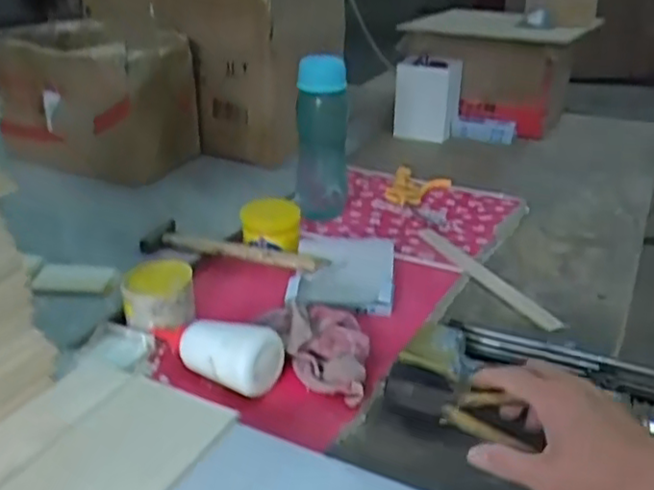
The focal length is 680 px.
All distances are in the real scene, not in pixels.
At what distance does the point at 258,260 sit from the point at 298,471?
1.255ft

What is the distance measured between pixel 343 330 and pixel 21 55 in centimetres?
81.8

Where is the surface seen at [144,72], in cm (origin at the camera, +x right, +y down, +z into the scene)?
(-29.8, -28.2, 110.9)

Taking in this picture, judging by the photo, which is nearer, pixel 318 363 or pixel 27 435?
pixel 27 435

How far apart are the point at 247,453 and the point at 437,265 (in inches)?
17.17

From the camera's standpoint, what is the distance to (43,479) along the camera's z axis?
1.752 ft

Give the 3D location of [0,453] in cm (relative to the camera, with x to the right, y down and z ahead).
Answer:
(-26.5, 16.9, 55.1)

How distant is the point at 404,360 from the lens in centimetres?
59.7

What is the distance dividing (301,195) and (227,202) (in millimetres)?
121

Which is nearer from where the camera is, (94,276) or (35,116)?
(94,276)

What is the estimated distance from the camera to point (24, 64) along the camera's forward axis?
1.163m

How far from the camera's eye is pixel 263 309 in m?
0.823

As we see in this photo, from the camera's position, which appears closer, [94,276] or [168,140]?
[94,276]

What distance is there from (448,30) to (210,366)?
1.217m

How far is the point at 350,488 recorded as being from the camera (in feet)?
1.731

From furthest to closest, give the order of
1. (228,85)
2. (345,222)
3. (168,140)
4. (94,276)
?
(228,85), (168,140), (345,222), (94,276)

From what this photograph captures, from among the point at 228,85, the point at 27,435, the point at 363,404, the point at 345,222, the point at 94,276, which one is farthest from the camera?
the point at 228,85

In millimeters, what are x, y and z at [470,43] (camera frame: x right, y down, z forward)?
(304, -426, 1437)

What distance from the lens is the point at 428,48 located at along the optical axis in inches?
64.92

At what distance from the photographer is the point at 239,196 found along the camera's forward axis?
1110 mm

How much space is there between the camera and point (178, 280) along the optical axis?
0.769m

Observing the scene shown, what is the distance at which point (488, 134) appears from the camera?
141.1 centimetres

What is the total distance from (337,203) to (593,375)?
58.5cm
